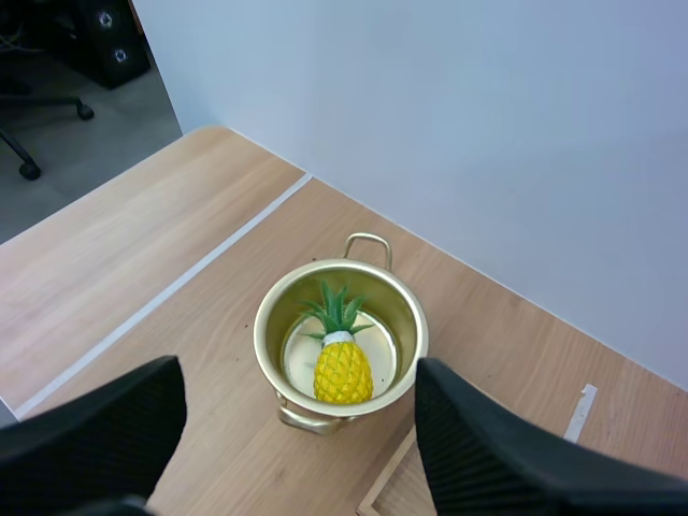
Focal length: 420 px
**Is the gold pot located at x=395, y=344 too wide to fit between the fingers when they open to 26 cm? Return a boolean.**
false

**how far and which way, in camera directions (left/right, up/down, forward/back), is the pineapple located at x=342, y=381 from the gold pot located at x=395, y=344?**
5.6 cm left, 1.9 cm down, 7.2 cm back

